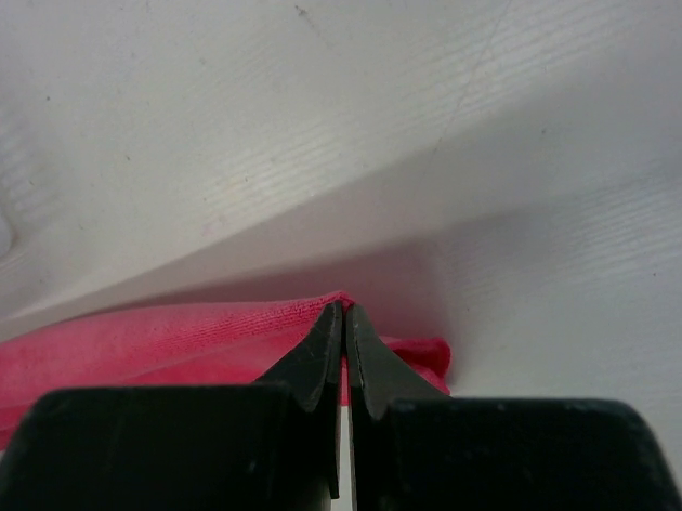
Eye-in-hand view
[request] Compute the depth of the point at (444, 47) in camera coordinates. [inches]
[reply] Close to 7.6 inches.
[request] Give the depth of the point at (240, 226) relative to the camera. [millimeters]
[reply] About 267 millimeters.
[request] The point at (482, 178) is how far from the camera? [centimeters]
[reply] Close to 20.4 centimeters.
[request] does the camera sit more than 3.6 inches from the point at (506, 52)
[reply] Yes.
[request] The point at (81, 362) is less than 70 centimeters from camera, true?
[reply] Yes.
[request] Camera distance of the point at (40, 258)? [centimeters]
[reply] About 35.7 centimeters.
